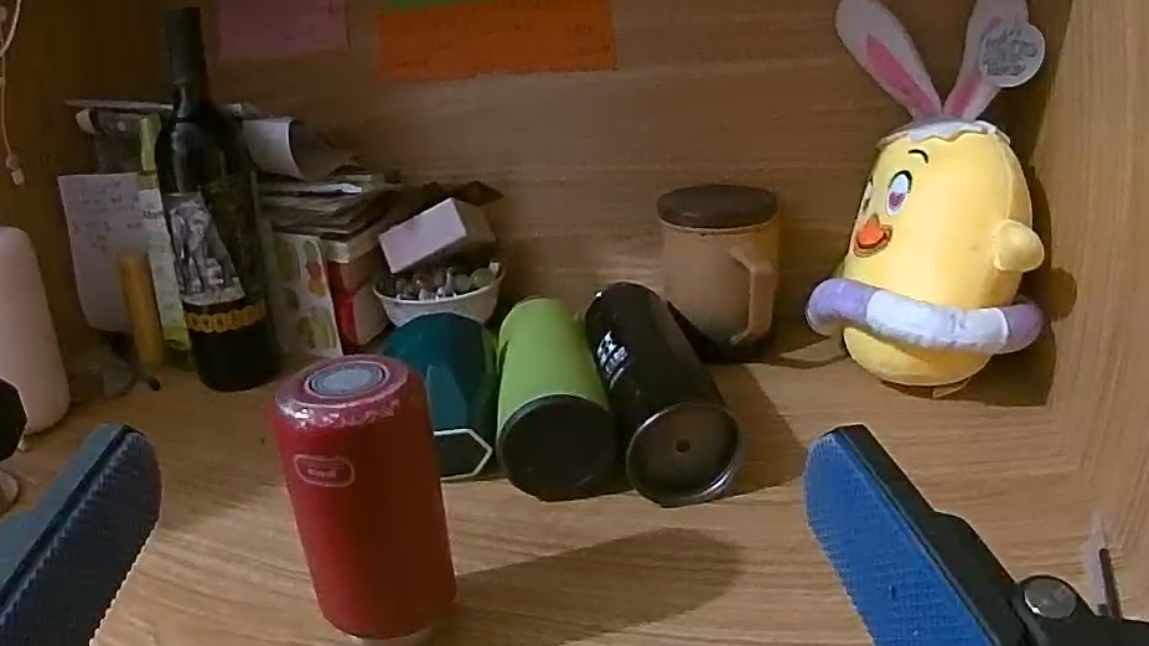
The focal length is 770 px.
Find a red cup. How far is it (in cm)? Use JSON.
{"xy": [353, 428], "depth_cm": 26.0}
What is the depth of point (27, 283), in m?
0.503
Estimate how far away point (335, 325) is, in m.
0.619
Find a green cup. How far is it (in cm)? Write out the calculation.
Location: (553, 423)
Opposite edges: (498, 406), (603, 391)
Size in the image = sqrt((603 - 498)^2 + (406 - 391)^2) = 106 px
Actual size ≈ 5.8 cm
Distance from the camera = focal length * actual size / size in the image = 770 * 5.8 / 106 = 42.1 cm
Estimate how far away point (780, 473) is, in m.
0.400
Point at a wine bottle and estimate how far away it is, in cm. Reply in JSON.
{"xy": [201, 160], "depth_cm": 54.1}
